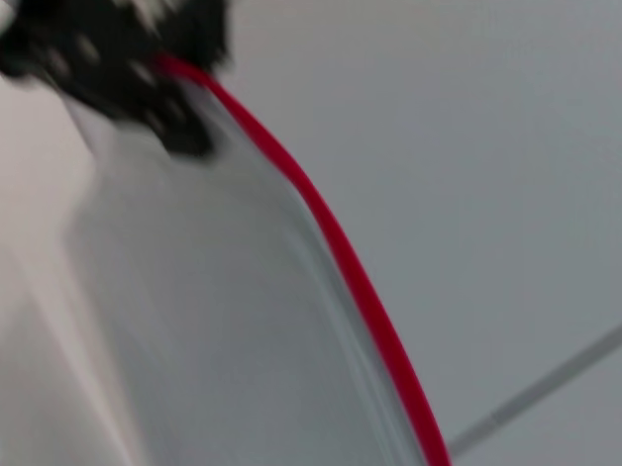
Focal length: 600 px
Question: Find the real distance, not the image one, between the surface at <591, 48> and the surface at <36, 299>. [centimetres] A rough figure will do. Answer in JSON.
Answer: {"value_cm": 40}

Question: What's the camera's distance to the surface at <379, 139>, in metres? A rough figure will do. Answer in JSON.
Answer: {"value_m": 0.40}

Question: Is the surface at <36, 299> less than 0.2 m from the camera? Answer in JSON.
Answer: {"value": false}

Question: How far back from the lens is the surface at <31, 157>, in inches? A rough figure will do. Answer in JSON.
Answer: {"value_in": 18}

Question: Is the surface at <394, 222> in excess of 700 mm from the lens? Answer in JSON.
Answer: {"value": false}

